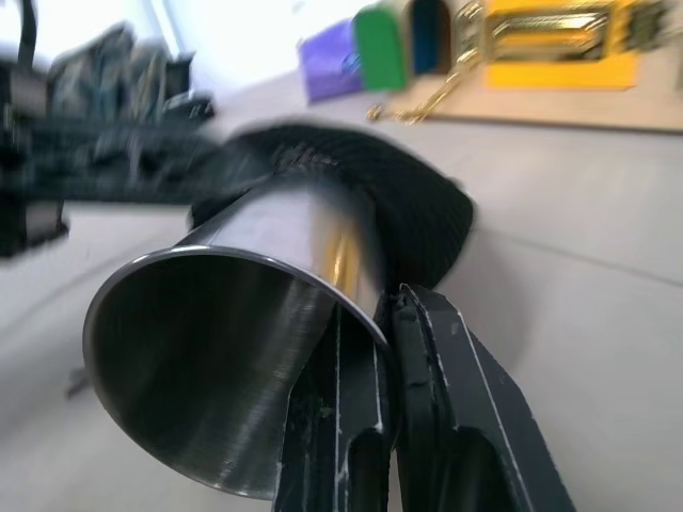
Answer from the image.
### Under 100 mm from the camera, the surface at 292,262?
Yes

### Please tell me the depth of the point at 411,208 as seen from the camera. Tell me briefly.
Its depth is about 119 mm.

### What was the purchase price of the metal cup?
The photo cannot show this.

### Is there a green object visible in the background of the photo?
Yes, there is.

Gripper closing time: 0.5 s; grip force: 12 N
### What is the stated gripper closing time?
0.5 s

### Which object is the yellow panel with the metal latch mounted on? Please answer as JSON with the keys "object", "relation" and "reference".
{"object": "yellow panel with metal latch", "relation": "on", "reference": "light wooden board"}

